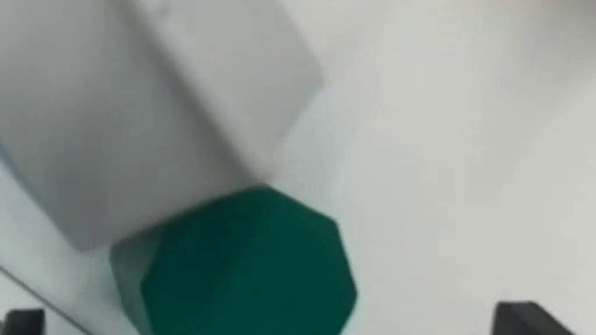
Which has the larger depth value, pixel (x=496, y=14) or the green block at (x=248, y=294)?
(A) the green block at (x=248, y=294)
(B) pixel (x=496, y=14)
(B) pixel (x=496, y=14)
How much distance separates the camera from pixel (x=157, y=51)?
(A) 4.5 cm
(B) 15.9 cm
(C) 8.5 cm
(C) 8.5 cm
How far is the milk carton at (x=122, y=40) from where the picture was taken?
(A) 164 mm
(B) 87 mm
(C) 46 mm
(B) 87 mm
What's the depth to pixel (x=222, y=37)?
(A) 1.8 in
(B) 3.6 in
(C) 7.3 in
(B) 3.6 in
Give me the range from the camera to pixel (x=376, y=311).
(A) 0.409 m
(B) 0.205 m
(B) 0.205 m
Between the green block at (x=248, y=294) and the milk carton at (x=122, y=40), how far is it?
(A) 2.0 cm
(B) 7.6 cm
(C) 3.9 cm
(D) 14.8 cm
(B) 7.6 cm
